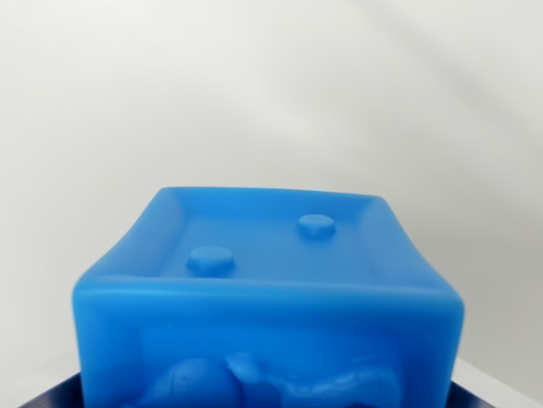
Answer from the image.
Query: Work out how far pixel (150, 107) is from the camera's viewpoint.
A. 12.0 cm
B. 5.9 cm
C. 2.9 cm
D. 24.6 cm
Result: D. 24.6 cm
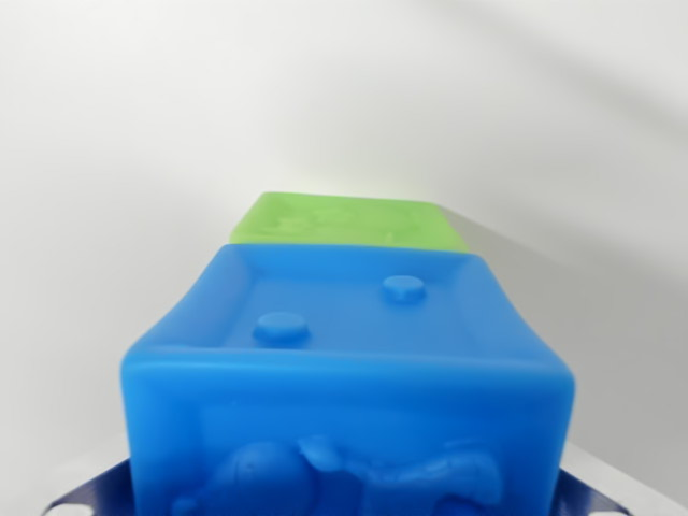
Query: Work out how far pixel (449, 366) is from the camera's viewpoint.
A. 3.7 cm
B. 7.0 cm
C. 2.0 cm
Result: B. 7.0 cm
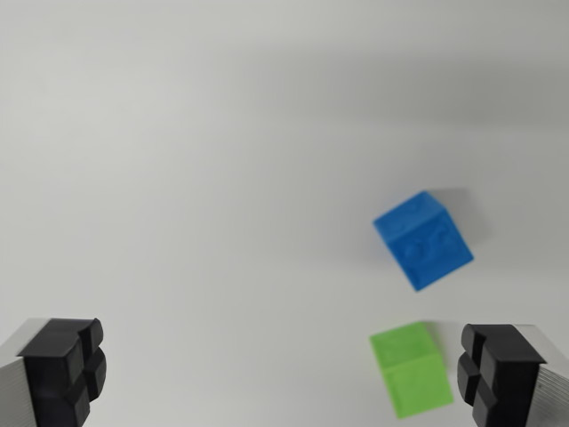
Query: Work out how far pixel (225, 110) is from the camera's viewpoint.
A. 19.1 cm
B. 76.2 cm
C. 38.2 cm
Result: C. 38.2 cm
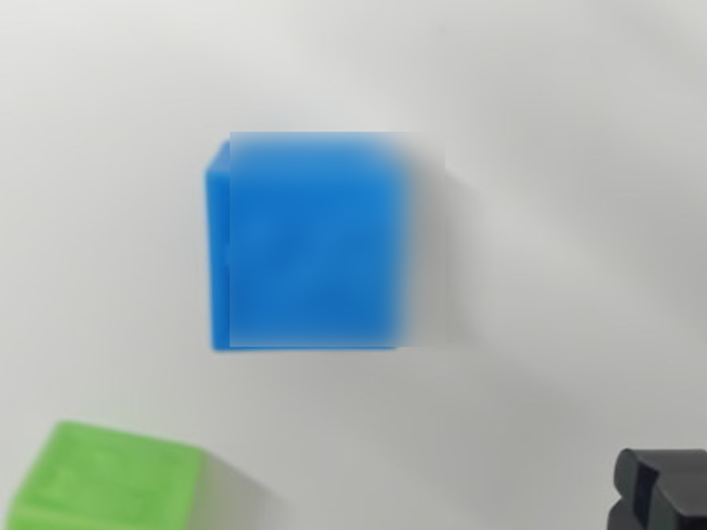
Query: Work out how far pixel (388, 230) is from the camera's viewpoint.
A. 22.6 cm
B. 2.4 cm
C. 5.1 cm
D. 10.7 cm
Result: A. 22.6 cm
